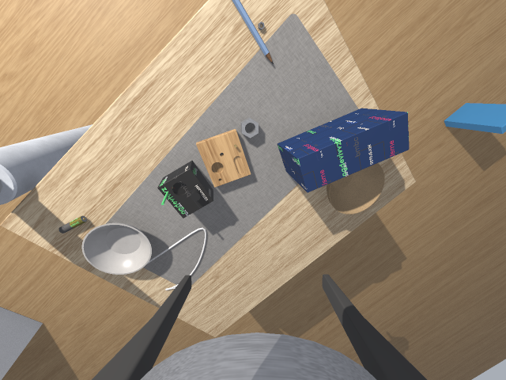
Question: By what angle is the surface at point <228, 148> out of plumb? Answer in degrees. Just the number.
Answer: 90

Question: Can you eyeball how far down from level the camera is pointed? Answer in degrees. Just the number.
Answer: 64

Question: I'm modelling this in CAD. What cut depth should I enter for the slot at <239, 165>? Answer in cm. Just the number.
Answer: 0.3

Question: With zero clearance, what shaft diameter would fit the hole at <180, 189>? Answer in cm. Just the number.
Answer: 2.7

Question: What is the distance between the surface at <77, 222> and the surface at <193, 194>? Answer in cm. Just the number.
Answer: 24.7

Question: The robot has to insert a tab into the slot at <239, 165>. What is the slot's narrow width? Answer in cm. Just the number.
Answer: 1.7

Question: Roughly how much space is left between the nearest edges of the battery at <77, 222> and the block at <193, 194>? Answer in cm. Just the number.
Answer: 17.6

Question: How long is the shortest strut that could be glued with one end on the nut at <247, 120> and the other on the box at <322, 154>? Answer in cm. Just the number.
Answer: 4.9

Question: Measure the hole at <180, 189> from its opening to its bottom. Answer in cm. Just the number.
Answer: 0.8

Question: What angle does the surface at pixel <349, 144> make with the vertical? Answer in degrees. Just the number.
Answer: 90

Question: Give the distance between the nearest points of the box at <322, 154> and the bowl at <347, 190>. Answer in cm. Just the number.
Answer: 0.9

